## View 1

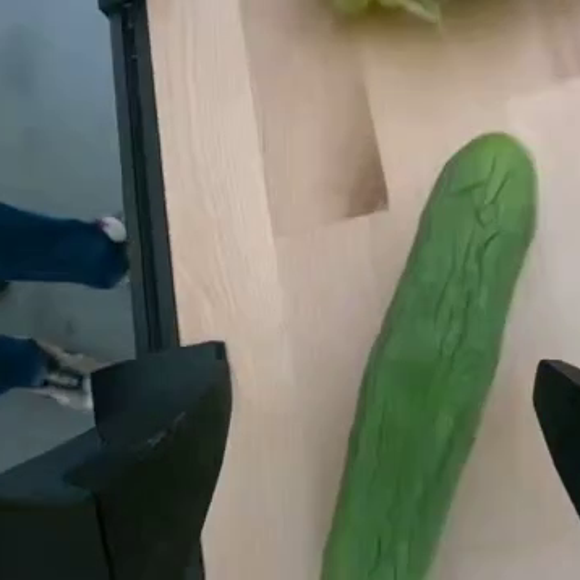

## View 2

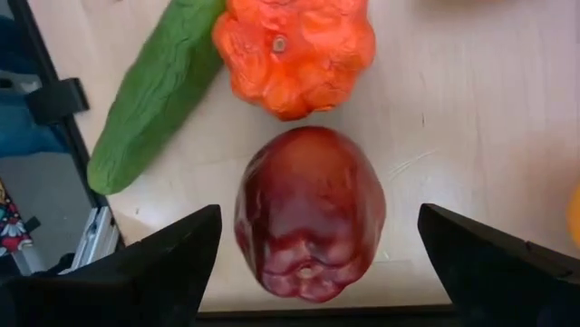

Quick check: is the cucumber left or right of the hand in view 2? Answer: left
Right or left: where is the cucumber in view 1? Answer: right
